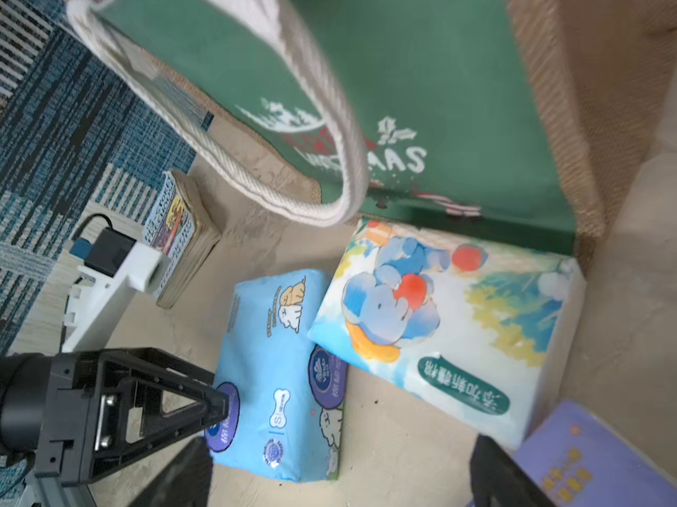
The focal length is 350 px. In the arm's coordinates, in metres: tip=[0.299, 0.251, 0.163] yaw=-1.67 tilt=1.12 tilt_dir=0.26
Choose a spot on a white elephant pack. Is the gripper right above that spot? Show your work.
White elephant pack: pixel (448, 312)
Where the gripper would land: (498, 476)
Error right in the image ~ 0.007 m, after correcting for the viewing angle (in raw pixels, the point is left of the landing spot)
Error up in the image ~ 0.068 m
Image right, in the arm's axes = (cos(yaw), sin(yaw)) = (cos(-1.67), sin(-1.67)) = (-0.099, -0.995)
Image up, in the arm's axes = (-sin(yaw), cos(yaw)) = (0.995, -0.099)
Move = error right * image right + error up * image up = 0.007 * (-0.099, -0.995) + 0.068 * (0.995, -0.099) = (0.067, -0.014) m
Target = tip + move = (0.299, 0.251) + (0.067, -0.014) = (0.366, 0.237) m
Distance to move = sqrt(0.067**2 + (-0.014)**2) = 0.068 m
Lined up (within 0.02 m)? 0.068 >= 0.02, so no
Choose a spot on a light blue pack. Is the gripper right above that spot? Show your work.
Light blue pack: pixel (282, 379)
Where the gripper would land: (498, 476)
Error right in the image ~ -0.118 m
Error up in the image ~ 0.054 m
Image right, in the arm's axes = (cos(yaw), sin(yaw)) = (cos(-1.67), sin(-1.67)) = (-0.099, -0.995)
Image up, in the arm's axes = (-sin(yaw), cos(yaw)) = (0.995, -0.099)
Move = error right * image right + error up * image up = -0.118 * (-0.099, -0.995) + 0.054 * (0.995, -0.099) = (0.065, 0.112) m
Target = tip + move = (0.299, 0.251) + (0.065, 0.112) = (0.364, 0.363) m
Distance to move = sqrt(0.065**2 + 0.112**2) = 0.129 m
Lined up (within 0.02 m)? 0.129 >= 0.02, so no
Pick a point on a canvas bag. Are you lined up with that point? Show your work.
Canvas bag: pixel (466, 79)
Where the gripper would land: (498, 476)
Error right in the image ~ 0.054 m, after correcting for the viewing angle (in raw pixels, the point is left of the landing spot)
Error up in the image ~ 0.112 m
Image right, in the arm's axes = (cos(yaw), sin(yaw)) = (cos(-1.67), sin(-1.67)) = (-0.099, -0.995)
Image up, in the arm's axes = (-sin(yaw), cos(yaw)) = (0.995, -0.099)
Move = error right * image right + error up * image up = 0.054 * (-0.099, -0.995) + 0.112 * (0.995, -0.099) = (0.106, -0.065) m
Target = tip + move = (0.299, 0.251) + (0.106, -0.065) = (0.405, 0.186) m
Distance to move = sqrt(0.106**2 + (-0.065)**2) = 0.124 m
Lined up (within 0.02 m)? 0.124 >= 0.02, so no
